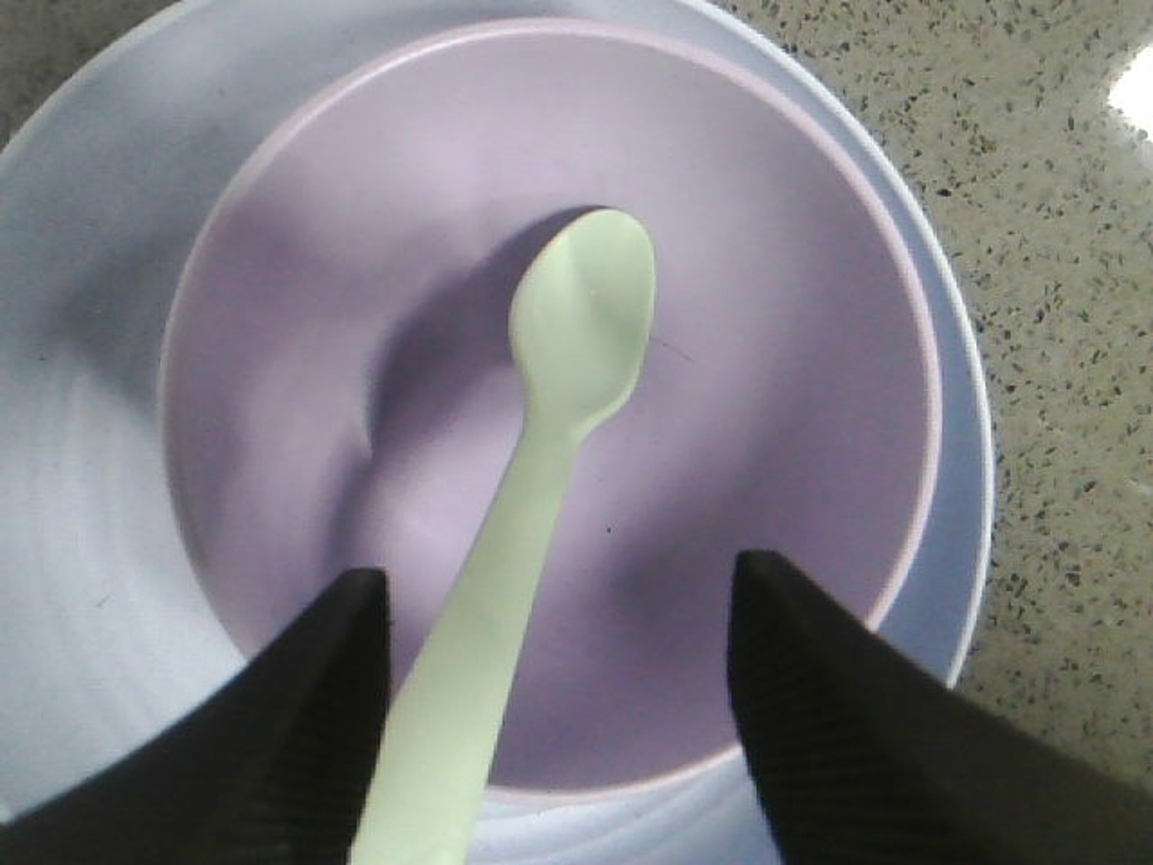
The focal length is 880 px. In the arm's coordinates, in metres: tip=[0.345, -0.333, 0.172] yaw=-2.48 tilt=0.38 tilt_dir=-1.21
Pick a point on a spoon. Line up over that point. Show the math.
Spoon: at (582, 301)
Where the gripper would land: (531, 557)
Gap right in the image ≈ 0.014 m
Gap up in the image ≈ 0.050 m
Image right, in the arm's axes = (cos(yaw), sin(yaw)) = (cos(-2.48), sin(-2.48)) = (-0.789, -0.614)
Image up, in the arm's axes = (-sin(yaw), cos(yaw)) = (0.614, -0.789)
Move = gap right * image right + gap up * image up = 0.014 * (-0.789, -0.614) + 0.050 * (0.614, -0.789) = (0.020, -0.048) m
New position = tip + move = (0.345, -0.333) + (0.020, -0.048) = (0.365, -0.381) m
Distance to move = sqrt(0.020^2 + (-0.048)^2) = 0.052 m
Lined up before the move (within 0.02 m)? 0.052 >= 0.02, so no
